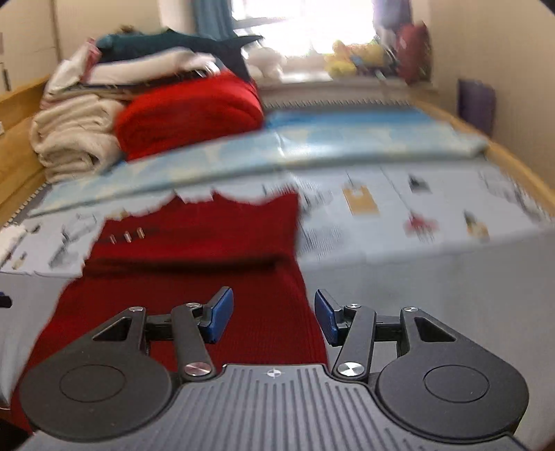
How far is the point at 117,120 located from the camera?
820 millimetres

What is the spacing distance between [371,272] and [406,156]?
477 mm

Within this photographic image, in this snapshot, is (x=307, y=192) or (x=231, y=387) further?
(x=307, y=192)

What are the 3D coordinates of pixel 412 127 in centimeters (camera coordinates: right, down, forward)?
(54.0, -41.7, 85.5)

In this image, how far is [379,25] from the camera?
1.245 meters

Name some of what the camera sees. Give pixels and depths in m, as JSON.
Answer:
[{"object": "purple bag", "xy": [475, 101], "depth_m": 0.852}, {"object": "light blue sheet", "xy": [347, 138], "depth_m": 0.788}, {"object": "folded red blanket", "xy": [187, 115], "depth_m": 0.807}]

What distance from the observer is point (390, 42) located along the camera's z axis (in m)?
1.278

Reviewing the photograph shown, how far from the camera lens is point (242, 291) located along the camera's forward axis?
0.367m

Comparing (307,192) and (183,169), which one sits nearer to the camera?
(307,192)

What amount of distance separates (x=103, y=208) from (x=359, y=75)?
1.353m

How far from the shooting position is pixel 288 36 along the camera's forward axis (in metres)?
1.687

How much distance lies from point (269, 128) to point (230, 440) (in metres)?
0.985

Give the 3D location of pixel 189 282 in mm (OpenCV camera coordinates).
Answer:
(-135, 77, 391)

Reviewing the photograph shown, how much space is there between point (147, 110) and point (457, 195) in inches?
39.33

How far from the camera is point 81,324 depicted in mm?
335

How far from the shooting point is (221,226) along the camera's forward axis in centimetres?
46.6

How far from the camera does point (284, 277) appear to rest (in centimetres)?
37.0

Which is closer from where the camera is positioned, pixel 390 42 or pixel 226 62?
pixel 226 62
